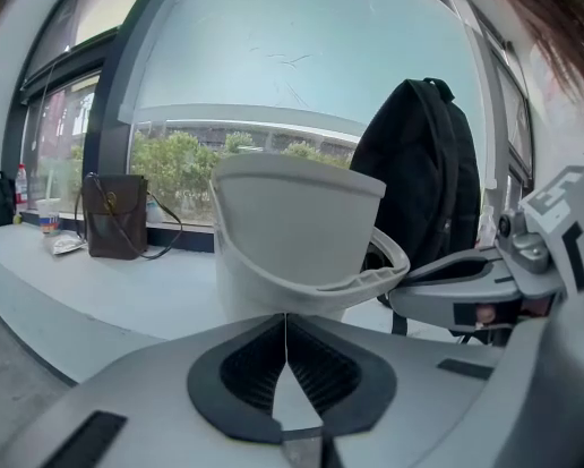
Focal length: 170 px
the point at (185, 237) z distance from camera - 389 millimeters
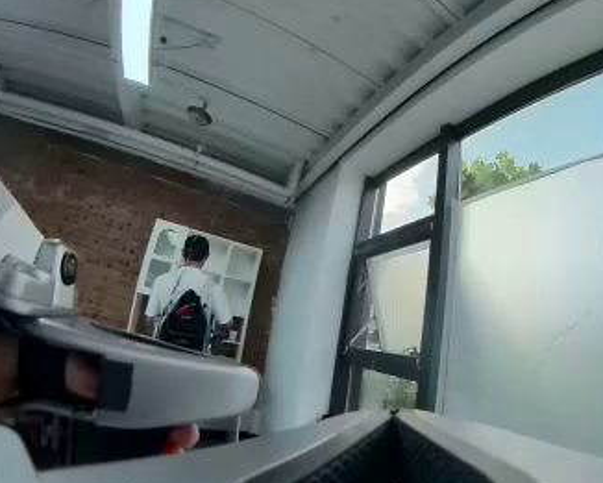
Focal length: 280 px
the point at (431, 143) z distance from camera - 1727 millimeters
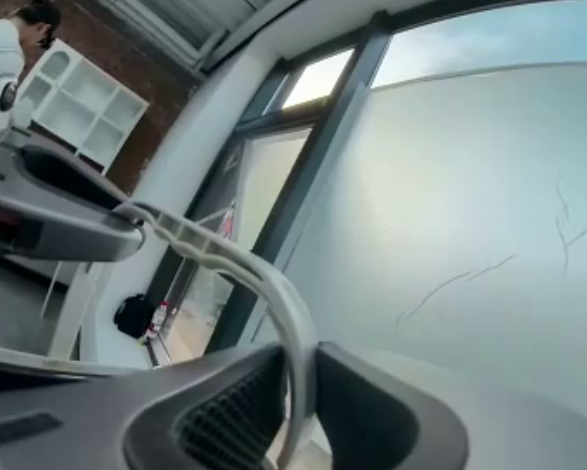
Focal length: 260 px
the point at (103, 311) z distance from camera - 1366 millimeters
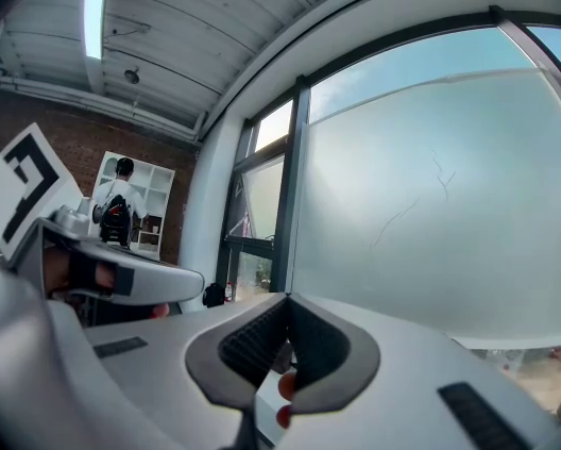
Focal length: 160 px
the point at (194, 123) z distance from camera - 2102 millimeters
